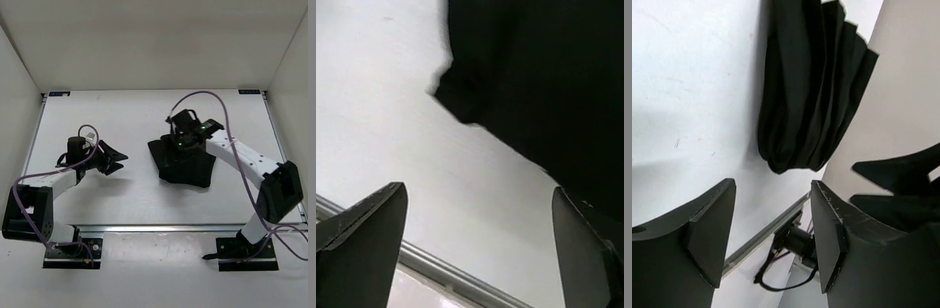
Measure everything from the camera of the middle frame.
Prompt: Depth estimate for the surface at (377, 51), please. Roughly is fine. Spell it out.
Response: twenty-eight centimetres

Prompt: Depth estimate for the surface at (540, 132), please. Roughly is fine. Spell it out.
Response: twenty-five centimetres

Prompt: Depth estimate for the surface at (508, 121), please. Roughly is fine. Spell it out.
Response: twenty-five centimetres

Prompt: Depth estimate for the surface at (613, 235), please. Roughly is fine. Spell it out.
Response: nine centimetres

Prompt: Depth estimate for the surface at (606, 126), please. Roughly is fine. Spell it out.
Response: twenty-three centimetres

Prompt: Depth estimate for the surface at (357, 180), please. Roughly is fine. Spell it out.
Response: thirty-five centimetres

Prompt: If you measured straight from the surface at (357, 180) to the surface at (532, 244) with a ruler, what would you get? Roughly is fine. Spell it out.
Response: sixteen centimetres

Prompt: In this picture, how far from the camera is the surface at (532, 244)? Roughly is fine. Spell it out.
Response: thirty-one centimetres

